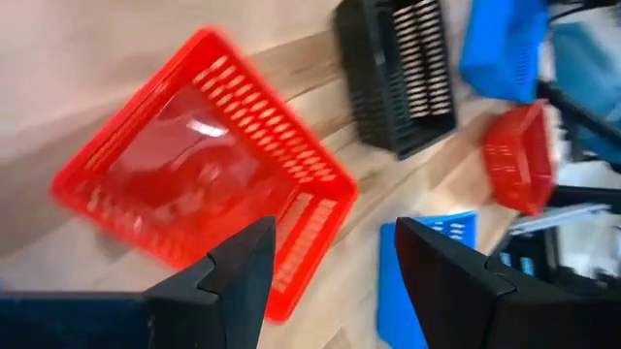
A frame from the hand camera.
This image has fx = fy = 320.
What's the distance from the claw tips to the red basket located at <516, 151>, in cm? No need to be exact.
Around 45 cm
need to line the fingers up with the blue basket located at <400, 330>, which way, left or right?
Right
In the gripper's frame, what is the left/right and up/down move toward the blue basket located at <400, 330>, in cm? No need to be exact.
Right by 8 cm and down by 21 cm
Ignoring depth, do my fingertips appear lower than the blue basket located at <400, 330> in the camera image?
No
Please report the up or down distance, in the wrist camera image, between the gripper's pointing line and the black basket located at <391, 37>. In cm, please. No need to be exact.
Up by 8 cm
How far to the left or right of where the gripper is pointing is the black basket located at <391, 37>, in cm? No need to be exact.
Right by 8 cm
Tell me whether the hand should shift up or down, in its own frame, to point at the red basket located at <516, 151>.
Down
